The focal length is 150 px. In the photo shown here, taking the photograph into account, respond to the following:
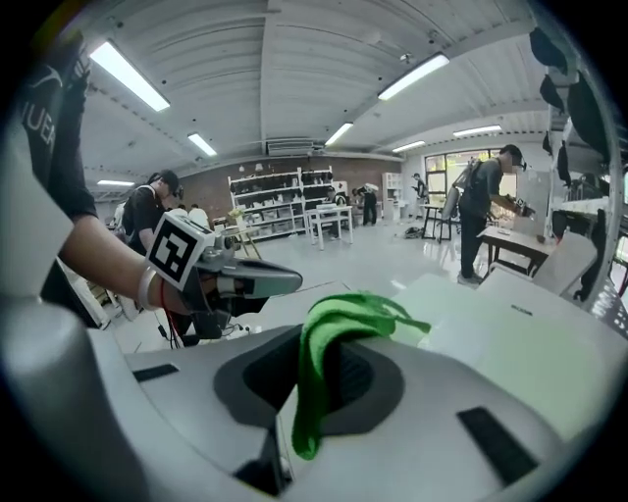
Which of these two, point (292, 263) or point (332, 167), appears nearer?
point (292, 263)

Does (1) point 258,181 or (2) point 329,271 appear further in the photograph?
(1) point 258,181

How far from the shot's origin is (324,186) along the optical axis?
439.6 centimetres

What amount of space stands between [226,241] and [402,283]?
6.204 ft

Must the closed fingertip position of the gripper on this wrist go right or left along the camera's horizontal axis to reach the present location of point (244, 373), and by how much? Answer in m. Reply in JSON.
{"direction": "left", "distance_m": 0.030}

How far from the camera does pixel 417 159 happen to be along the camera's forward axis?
4.401 m

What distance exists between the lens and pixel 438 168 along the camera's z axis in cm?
398.4

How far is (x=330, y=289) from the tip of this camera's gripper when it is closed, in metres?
1.712

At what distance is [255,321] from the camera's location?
139.1cm

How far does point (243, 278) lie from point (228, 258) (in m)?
0.050

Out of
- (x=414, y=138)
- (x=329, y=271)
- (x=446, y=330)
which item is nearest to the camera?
(x=446, y=330)

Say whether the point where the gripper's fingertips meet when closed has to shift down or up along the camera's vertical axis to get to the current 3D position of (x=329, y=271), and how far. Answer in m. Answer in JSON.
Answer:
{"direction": "down", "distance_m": 0.208}

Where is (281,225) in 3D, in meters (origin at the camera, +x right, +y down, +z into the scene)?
(-1.086, -0.852, 4.279)

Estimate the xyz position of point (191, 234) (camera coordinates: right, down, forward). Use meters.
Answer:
(-0.135, -0.020, 0.130)

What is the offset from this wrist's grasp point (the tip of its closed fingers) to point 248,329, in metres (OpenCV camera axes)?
(-0.586, 0.606, 1.017)

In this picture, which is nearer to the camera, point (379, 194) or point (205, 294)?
point (205, 294)

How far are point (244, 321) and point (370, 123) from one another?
15.663 feet

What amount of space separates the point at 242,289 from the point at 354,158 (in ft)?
18.745

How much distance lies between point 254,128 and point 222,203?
2.347 m

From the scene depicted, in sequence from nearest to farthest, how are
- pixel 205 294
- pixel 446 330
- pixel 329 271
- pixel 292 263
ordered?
pixel 446 330, pixel 205 294, pixel 329 271, pixel 292 263

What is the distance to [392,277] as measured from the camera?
5.871 feet

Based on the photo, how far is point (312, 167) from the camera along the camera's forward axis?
4264 millimetres

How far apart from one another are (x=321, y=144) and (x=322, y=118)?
136.4 cm

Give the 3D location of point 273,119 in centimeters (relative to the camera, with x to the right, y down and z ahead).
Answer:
(-95.7, -290.9, 246.3)

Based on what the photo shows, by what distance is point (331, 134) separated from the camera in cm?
354.8

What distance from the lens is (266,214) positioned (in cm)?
412.5

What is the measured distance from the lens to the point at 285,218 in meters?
4.251
